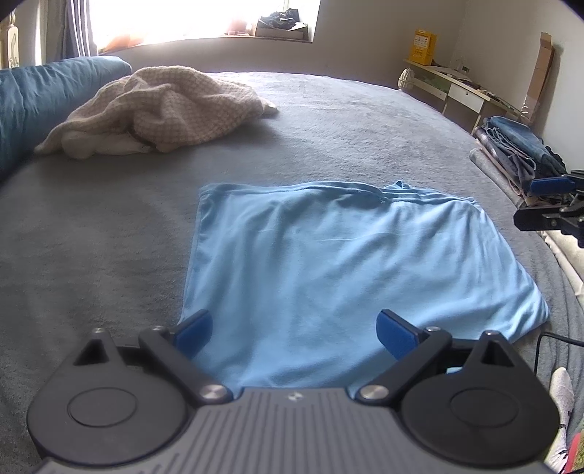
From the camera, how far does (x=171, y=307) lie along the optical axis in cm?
22.8

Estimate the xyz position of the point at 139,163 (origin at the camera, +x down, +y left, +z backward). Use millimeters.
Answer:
(-138, 251, -377)

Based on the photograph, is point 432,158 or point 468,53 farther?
point 468,53

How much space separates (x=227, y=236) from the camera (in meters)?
0.278

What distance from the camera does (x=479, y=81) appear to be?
1.373m

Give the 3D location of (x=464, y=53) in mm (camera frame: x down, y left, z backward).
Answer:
(-1531, -1337, -1390)

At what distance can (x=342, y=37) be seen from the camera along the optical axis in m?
1.409

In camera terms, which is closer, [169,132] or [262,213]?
[262,213]

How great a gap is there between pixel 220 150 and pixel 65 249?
287 mm

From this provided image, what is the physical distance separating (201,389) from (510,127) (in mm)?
751

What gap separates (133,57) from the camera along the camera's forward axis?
1147 millimetres

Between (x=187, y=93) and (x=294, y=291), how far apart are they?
450 mm

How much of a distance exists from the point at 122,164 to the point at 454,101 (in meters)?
1.801

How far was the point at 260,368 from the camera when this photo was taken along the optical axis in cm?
19.7

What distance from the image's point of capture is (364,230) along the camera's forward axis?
1.062ft

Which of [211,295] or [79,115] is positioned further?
[79,115]

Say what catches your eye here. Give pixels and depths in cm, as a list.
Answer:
- folded light-blue shirt (310,263): 27.7 cm
- grey bed (329,120): 58.6 cm

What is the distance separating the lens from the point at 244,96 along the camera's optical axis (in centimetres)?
46.5
